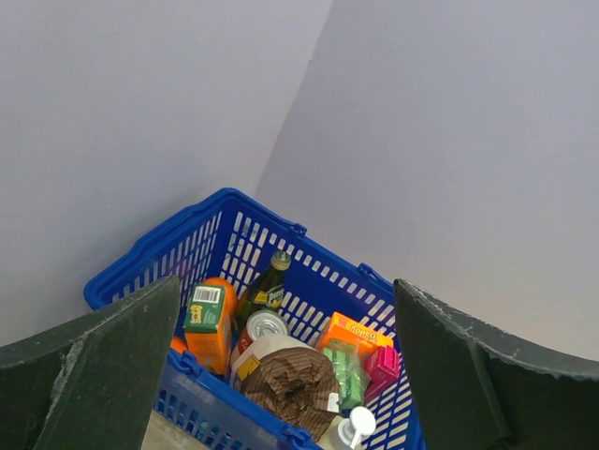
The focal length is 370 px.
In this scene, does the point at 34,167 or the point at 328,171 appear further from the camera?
the point at 328,171

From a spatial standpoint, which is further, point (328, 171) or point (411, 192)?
point (328, 171)

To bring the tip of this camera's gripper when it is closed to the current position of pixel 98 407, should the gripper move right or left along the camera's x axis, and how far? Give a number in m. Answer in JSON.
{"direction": "left", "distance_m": 0.043}

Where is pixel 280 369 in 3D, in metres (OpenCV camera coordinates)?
(-0.028, 0.156, 0.402)

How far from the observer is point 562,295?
63.5 centimetres

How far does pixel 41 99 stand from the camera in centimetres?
26.3

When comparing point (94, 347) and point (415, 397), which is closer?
point (94, 347)

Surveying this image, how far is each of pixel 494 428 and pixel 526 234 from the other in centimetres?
64.4

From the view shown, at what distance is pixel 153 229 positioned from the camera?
18.08 inches

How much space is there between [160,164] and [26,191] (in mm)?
158

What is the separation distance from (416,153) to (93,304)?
53.2cm

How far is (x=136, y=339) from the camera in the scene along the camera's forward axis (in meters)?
0.11

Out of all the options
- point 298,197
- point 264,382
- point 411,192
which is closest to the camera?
point 264,382

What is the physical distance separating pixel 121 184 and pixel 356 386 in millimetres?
387

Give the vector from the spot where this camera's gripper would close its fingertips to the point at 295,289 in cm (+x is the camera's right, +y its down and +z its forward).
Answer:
(-0.9, 7.7, 46.1)

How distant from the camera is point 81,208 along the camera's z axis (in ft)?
1.18

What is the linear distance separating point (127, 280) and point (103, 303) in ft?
0.15

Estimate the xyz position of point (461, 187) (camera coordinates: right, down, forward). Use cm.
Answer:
(27.0, -6.9, 62.9)

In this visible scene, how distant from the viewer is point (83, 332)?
89 mm

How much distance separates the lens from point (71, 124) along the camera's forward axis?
29.6 centimetres

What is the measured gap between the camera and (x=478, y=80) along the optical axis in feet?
1.81

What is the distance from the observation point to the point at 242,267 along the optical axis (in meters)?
0.63

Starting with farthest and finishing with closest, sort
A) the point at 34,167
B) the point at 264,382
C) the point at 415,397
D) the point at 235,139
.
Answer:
the point at 235,139
the point at 264,382
the point at 34,167
the point at 415,397

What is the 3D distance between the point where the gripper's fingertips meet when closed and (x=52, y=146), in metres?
0.26

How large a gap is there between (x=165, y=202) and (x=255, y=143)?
0.22 meters

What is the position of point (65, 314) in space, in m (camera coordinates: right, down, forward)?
(-0.288, 0.104, 0.434)

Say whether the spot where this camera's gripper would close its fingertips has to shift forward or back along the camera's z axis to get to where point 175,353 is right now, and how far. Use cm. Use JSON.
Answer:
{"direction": "forward", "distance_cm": 20.3}
